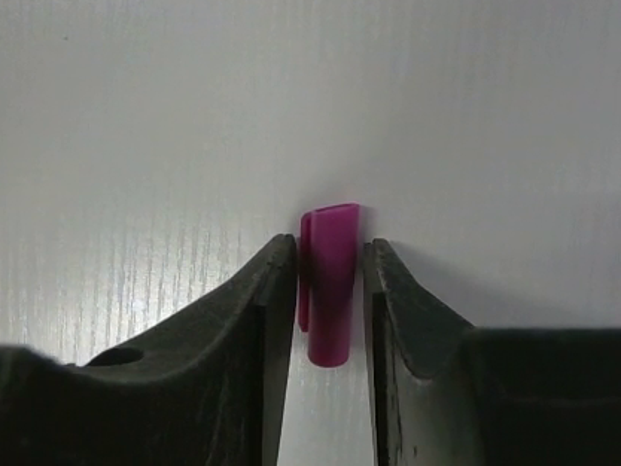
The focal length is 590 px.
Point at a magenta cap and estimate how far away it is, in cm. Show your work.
Position in the image: (331, 288)
Opposite edges: (299, 283), (353, 285)
Size in pixels = √((353 − 299)² + (285 − 283)²) = 54 px
Actual size ≈ 1.4 cm
Depth = focal length × actual size / size in pixels = 590 × 1.4 / 54 = 15.3 cm
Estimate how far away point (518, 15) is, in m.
0.141
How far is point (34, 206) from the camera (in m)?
0.151
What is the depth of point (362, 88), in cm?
14.4
